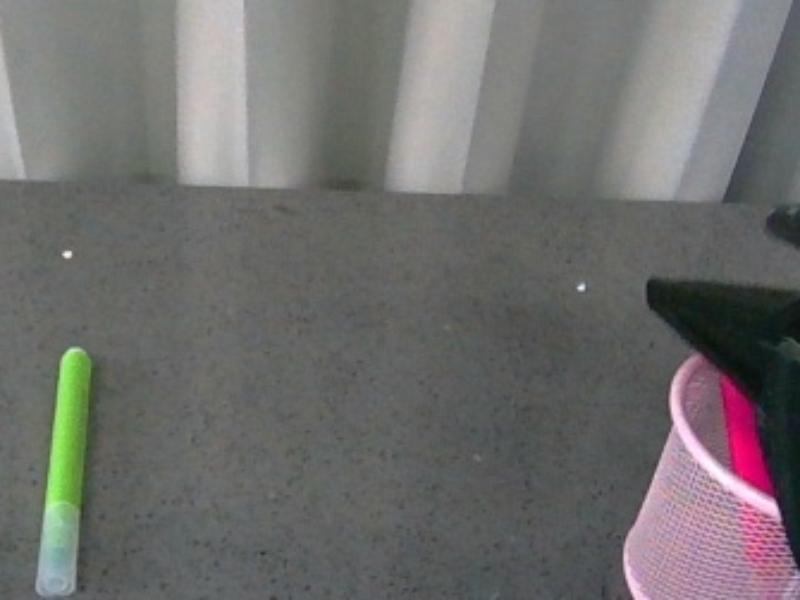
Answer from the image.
Question: Tell the distance of the fingers tips to the cup at x=712, y=562. Give it in inches.
Answer: 12.6

